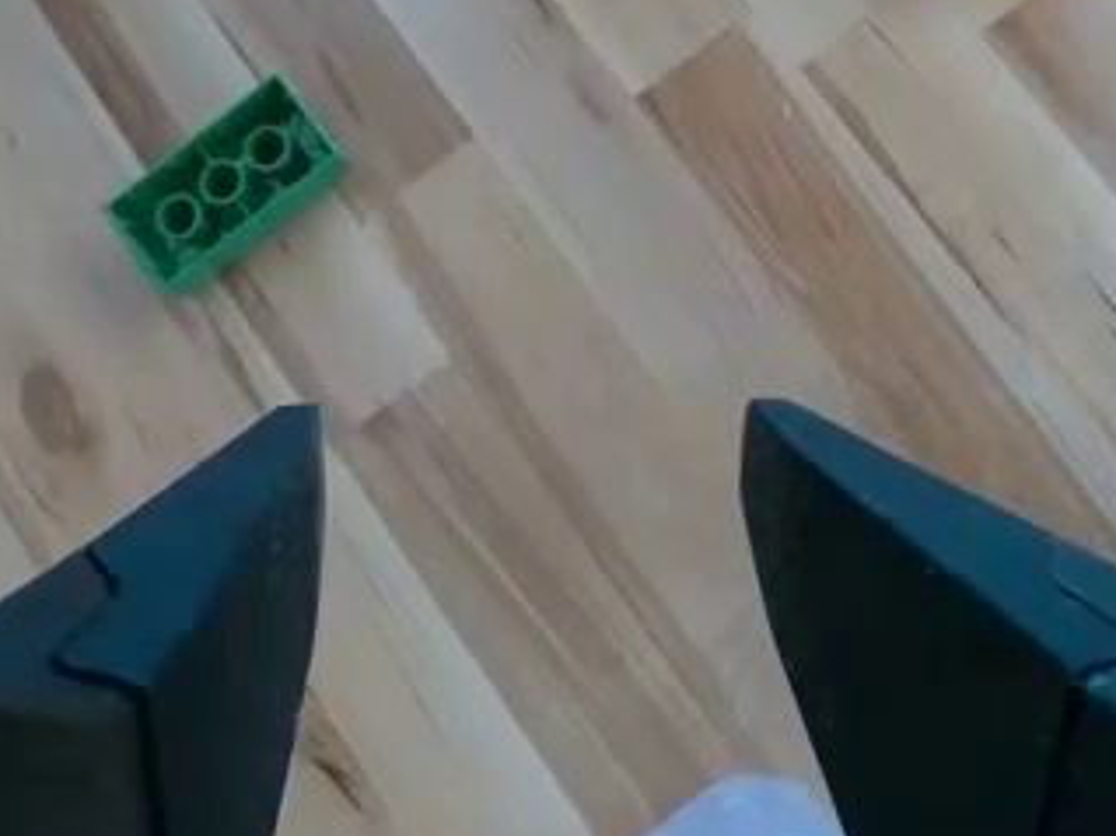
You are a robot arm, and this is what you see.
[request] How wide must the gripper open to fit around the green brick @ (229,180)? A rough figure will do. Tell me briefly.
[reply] Side to side, the width of the green brick @ (229,180) is about 4 cm.
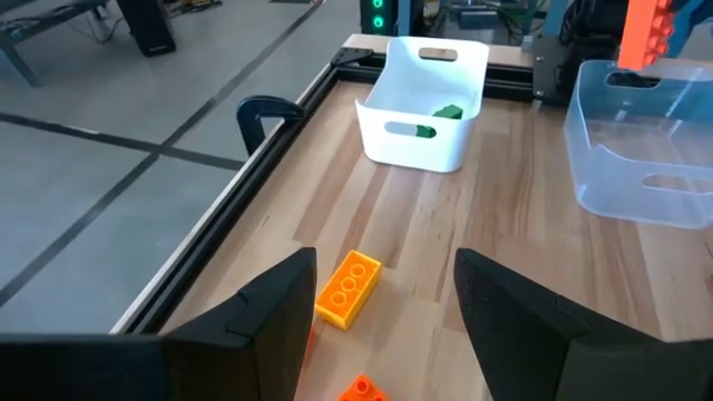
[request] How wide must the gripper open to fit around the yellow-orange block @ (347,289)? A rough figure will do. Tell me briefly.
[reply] Side to side, the width of the yellow-orange block @ (347,289) is about 4 cm.
